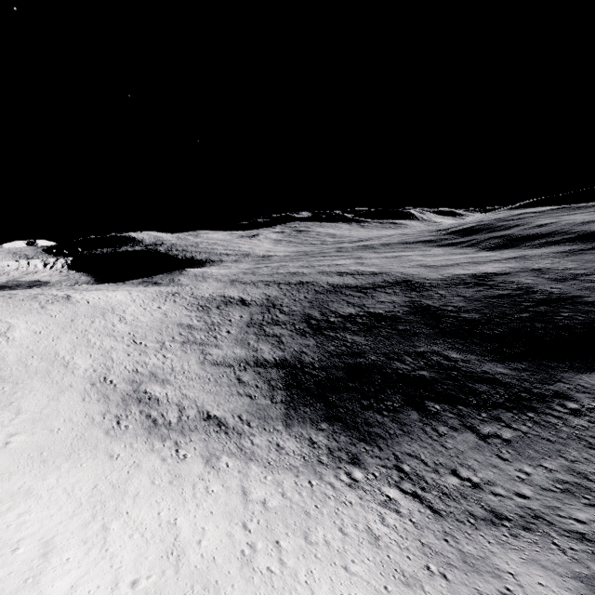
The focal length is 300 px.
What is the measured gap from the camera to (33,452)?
26281 mm

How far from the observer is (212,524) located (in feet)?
70.4

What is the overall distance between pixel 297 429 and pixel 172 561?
1859 cm

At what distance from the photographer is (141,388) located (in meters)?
38.8

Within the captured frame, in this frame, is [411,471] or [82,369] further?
[82,369]

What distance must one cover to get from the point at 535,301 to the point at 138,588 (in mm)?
63590

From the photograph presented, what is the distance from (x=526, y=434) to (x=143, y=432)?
38334mm

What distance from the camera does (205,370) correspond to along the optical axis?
147 ft

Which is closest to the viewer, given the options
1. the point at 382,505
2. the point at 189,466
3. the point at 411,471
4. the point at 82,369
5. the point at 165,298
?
the point at 382,505

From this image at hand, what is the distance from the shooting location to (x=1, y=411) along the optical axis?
2989cm

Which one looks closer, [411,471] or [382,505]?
[382,505]

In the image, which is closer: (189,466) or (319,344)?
(189,466)

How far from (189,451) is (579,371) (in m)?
45.0

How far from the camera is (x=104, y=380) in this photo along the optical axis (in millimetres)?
38719

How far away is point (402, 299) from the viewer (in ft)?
217

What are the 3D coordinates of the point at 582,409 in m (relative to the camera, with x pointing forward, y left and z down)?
(29.22, -27.99, 11.00)

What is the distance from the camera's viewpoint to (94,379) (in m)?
38.4

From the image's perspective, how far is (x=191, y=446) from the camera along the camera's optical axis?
3148 centimetres

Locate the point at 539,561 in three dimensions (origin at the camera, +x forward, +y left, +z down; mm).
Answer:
(17688, -14399, 15670)

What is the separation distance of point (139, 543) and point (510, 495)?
26.5 metres

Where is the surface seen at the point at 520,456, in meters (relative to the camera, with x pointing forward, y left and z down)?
(25.70, -19.24, 13.78)

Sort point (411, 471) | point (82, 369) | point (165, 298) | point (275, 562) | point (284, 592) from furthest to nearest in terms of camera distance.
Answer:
point (165, 298) → point (82, 369) → point (411, 471) → point (275, 562) → point (284, 592)

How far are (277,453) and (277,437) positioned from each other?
2.44 metres
